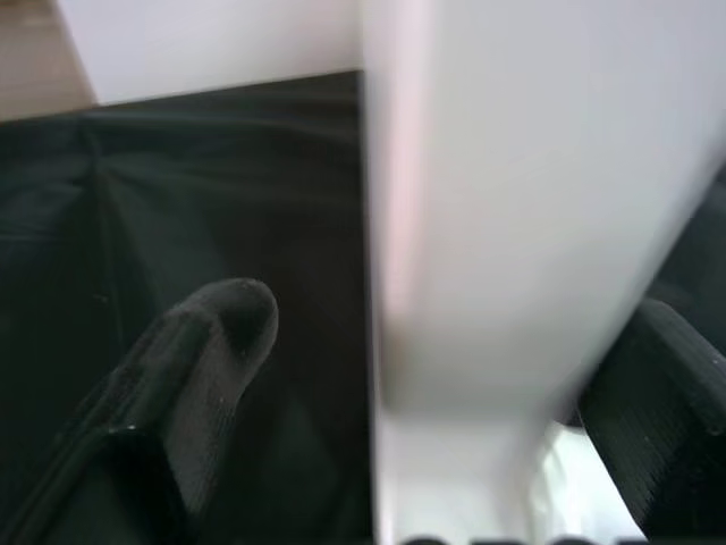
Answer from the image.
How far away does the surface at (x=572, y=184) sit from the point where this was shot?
5.6 cm
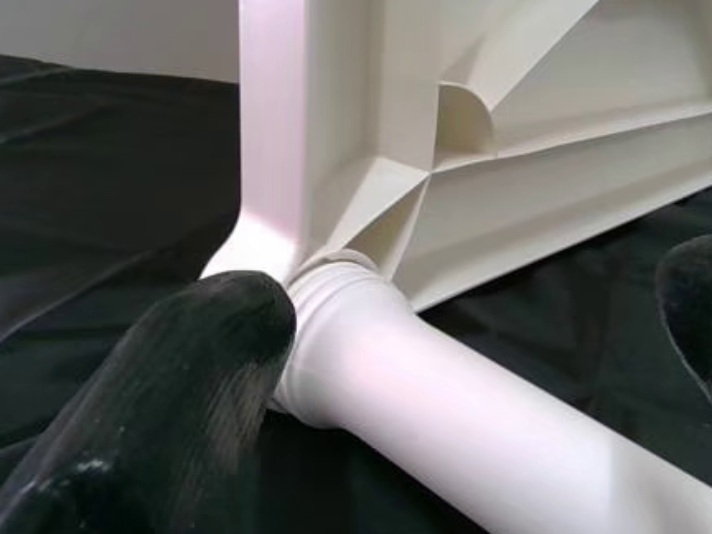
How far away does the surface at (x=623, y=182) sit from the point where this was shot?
35.5 cm
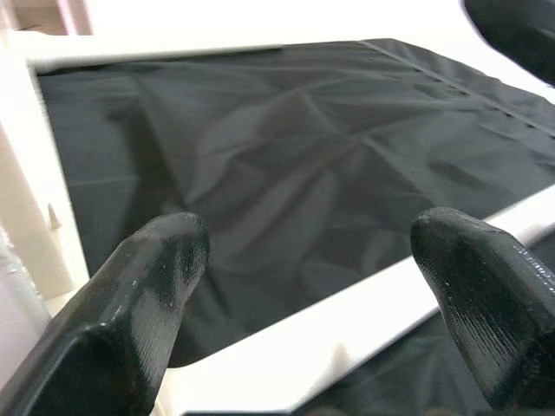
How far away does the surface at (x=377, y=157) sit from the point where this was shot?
36.8 cm
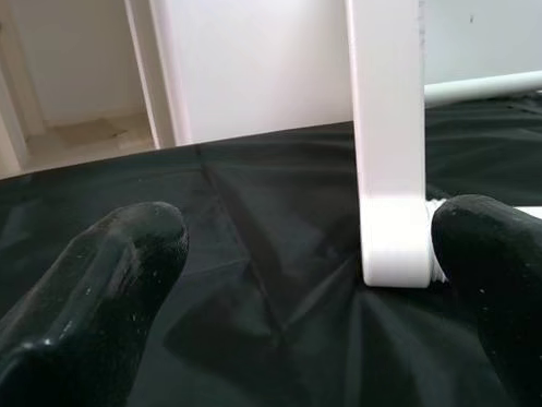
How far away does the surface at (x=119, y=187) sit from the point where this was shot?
47.9 cm
